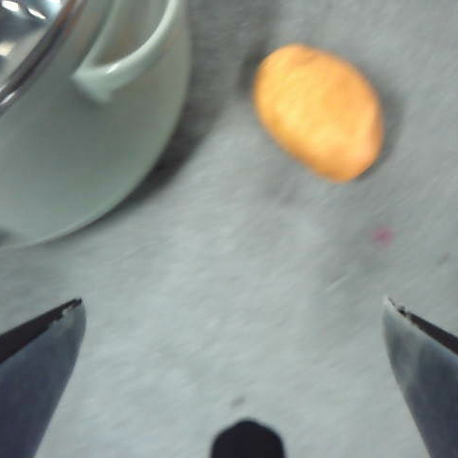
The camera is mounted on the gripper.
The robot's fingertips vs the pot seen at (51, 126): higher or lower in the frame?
In the frame, the robot's fingertips appear lower than the pot seen at (51, 126).
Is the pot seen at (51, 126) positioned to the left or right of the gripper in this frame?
Should be left.
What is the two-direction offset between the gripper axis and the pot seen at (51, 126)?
Move 8.9 centimeters left and 4.4 centimeters up.
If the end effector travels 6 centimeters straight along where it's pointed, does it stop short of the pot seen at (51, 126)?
Yes
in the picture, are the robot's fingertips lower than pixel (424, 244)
Yes.
